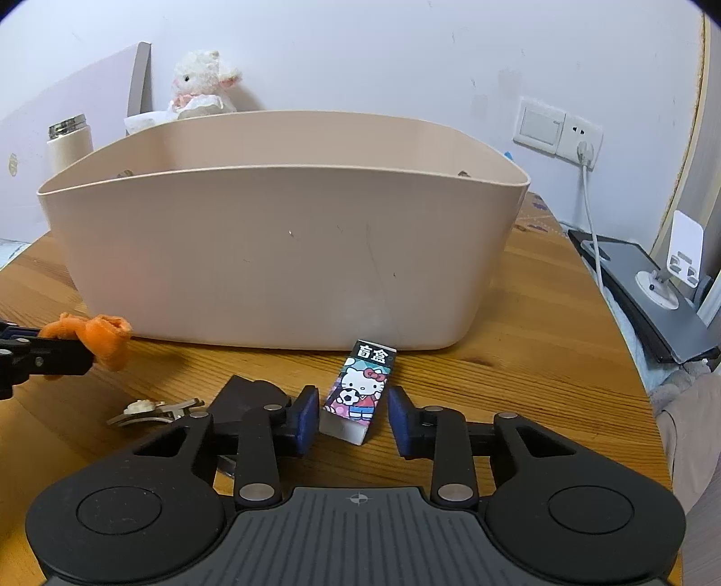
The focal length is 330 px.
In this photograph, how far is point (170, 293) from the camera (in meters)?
0.158

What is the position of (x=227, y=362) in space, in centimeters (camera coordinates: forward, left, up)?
(19.7, 8.1, -2.8)

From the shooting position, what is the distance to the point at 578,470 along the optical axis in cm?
5.7

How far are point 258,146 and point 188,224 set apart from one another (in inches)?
7.89

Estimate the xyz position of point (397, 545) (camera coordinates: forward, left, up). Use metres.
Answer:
(0.045, -0.006, -0.036)

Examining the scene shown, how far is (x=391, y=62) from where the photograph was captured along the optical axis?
464mm

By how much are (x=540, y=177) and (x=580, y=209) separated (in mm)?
111

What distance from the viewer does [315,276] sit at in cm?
15.5

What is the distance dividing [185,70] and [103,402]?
1.925ft

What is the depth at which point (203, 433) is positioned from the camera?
0.078 metres

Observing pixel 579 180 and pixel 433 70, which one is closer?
pixel 433 70

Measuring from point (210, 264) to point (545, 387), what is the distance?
216 millimetres

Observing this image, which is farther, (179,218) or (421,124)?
(421,124)

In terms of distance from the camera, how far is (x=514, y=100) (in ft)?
1.495

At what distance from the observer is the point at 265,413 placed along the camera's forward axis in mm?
94

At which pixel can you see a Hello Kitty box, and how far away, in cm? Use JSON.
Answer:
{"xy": [361, 390], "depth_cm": 16.4}

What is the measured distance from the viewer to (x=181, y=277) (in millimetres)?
151

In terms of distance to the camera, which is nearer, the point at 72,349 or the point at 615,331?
the point at 72,349
